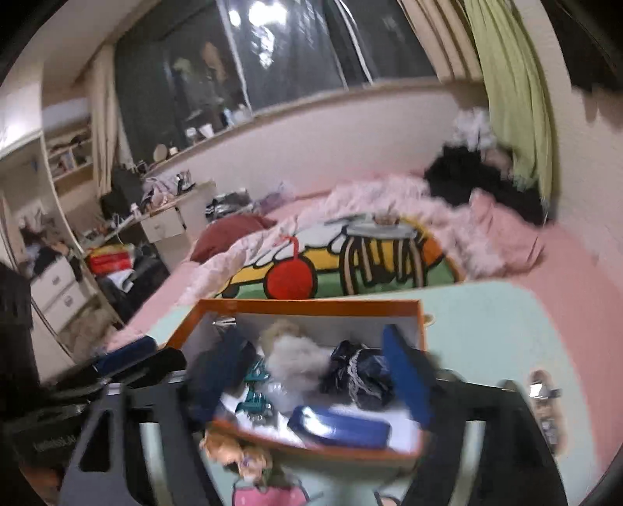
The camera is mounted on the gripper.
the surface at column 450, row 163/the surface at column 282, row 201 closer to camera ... the surface at column 450, row 163
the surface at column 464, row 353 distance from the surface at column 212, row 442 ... 24.6 centimetres
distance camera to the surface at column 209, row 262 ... 70.2 centimetres
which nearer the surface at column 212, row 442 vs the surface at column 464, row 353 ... the surface at column 212, row 442
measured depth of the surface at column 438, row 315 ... 23.9 centimetres
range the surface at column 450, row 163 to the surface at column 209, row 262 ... 110.8 centimetres
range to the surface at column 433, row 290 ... 27.2 centimetres
